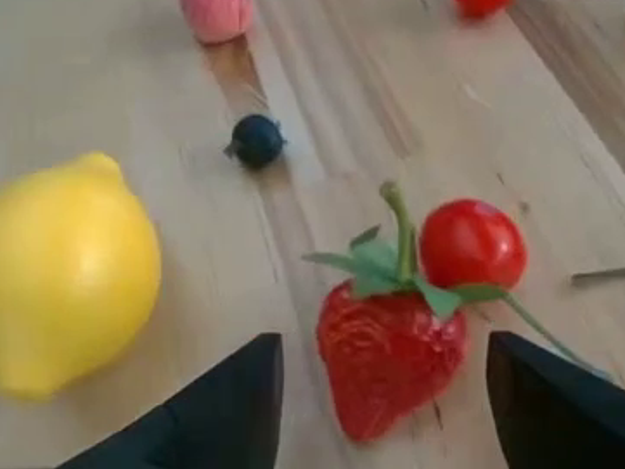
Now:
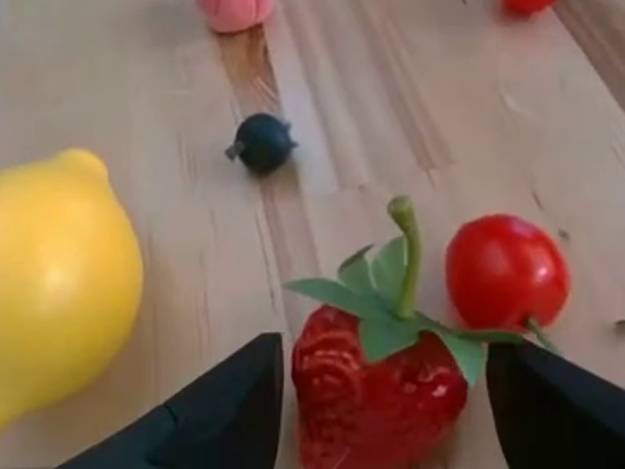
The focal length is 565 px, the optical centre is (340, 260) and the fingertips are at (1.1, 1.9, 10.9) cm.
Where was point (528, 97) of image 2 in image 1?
[488, 90]
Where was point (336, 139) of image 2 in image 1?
[321, 134]
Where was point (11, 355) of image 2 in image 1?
[58, 331]
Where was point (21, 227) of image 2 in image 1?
[56, 223]
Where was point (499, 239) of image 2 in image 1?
[467, 221]
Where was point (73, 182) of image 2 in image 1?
[95, 182]
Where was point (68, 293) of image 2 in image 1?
[101, 276]
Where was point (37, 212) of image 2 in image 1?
[70, 207]
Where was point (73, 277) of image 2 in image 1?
[104, 264]
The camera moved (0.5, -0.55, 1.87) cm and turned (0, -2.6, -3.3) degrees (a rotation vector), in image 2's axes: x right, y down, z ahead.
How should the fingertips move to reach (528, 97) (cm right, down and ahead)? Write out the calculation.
In image 1: (488, 90)
Lens distortion: small
Corrected for the turn = (488, 90) rotated by (0, 2.6, 3.3) degrees = (525, 97)
Shift in x = 525 - 528 = -3 px, too small to triangulate
Depth by eye: about 15.4 cm
Right of the camera = (x - centre x) * depth / focal length = (528 - 340) * 15.4 / 565 = 5.1 cm
Down from the camera = (y - centre y) * depth / focal length = (97 - 260) * 15.4 / 565 = -4.4 cm
From the fingertips = (right, down, depth) - fingertips = (5.1, -4.4, 15.4) - (1.1, 1.9, 10.9) = (4.0, -6.3, 4.5) cm
Between the fingers? no
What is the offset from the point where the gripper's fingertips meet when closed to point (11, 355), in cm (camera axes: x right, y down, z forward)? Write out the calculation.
In image 1: (58, 331)
Lens distortion: small
Corrected for the turn = (58, 331) rotated by (0, 2.6, 3.3) degrees = (86, 314)
Shift in x = 86 - 11 = 75 px
Pixels from centre = 86 - 340 = -254 px
Depth = (focal length * move right - pixels from centre * move ahead) / shift = (565 * 0.5 - (-254) * 1.87) / 75 = (282.5 - (-474.98)) / 75 = 757.48 / 75 = 10.1 cm
Right of the camera = (x - centre x) * depth / focal length = (11 - 340) * 10.1 / 565 = -5.9 cm
Down from the camera = (y - centre y) * depth / focal length = (355 - 260) * 10.1 / 565 = 1.7 cm
From the fingertips = (right, down, depth) - fingertips = (-5.9, 1.7, 10.1) - (1.1, 1.9, 10.9) = (-7.0, -0.2, -0.8) cm
Between the fingers? no
